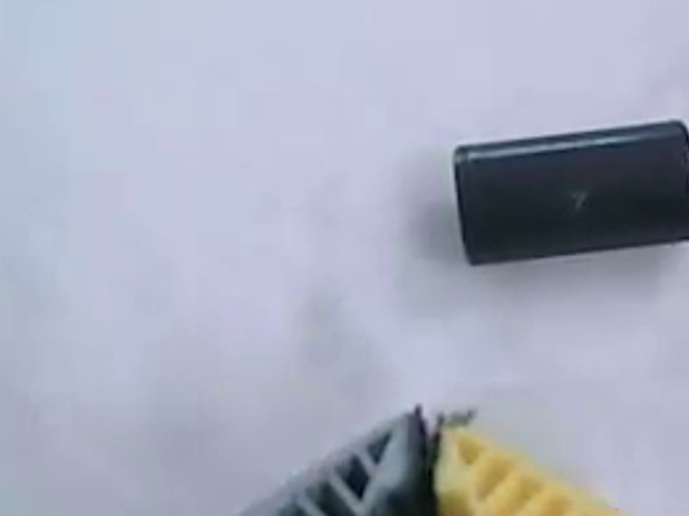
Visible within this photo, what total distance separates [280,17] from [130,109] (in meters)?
0.030

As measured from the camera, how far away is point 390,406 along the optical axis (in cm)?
17.9

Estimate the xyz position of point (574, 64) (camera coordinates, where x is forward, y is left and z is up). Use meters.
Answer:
(0.190, -0.037, 0.032)

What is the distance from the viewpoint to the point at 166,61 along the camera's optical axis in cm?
21.1

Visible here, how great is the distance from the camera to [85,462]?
187 mm

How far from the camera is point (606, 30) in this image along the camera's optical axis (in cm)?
19.0

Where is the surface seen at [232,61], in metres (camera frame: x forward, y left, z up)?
(0.208, 0.019, 0.034)

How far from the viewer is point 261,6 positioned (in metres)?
0.211

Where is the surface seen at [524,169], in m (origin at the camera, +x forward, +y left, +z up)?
(0.172, -0.026, 0.013)

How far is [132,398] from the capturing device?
189 mm

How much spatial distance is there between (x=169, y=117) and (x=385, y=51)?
38mm

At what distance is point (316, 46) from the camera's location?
0.205 metres

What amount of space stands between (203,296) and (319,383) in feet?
0.081

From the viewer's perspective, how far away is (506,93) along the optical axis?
19.2cm

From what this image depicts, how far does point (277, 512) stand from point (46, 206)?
0.344 ft

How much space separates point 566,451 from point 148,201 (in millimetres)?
80

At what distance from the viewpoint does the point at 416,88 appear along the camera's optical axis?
19.7 cm

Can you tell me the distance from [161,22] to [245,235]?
1.79 inches
